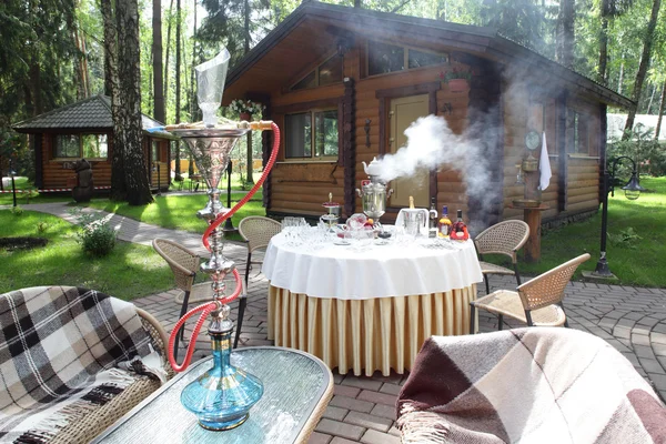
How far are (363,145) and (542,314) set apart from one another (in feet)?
20.8

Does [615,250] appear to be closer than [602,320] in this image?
No

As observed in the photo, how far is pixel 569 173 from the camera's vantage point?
10109 millimetres

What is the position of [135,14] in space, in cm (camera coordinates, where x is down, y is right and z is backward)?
(-520, -495, -1152)

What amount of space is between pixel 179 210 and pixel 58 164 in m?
7.59

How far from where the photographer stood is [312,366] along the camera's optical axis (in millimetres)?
2107

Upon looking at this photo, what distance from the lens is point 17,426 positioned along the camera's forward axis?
1709 millimetres

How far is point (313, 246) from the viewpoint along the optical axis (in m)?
3.36

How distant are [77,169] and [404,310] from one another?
44.7 feet

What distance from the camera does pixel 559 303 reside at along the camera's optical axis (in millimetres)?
3215

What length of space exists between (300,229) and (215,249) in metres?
2.34

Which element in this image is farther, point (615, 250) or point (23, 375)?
point (615, 250)

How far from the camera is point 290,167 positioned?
34.3 feet

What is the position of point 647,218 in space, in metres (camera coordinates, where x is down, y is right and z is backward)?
(-0.08, 6.87, -10.01)

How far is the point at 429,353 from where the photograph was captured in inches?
64.9

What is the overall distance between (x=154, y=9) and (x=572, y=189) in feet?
49.5

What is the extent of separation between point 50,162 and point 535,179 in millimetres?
16280

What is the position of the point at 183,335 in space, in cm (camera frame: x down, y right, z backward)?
(96, -126, -388)

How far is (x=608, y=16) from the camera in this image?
646 inches

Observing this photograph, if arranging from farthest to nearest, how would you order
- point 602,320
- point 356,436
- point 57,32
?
point 57,32, point 602,320, point 356,436

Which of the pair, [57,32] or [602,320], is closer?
[602,320]

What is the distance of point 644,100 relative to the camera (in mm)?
43906

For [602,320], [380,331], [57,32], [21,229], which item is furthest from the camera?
[57,32]
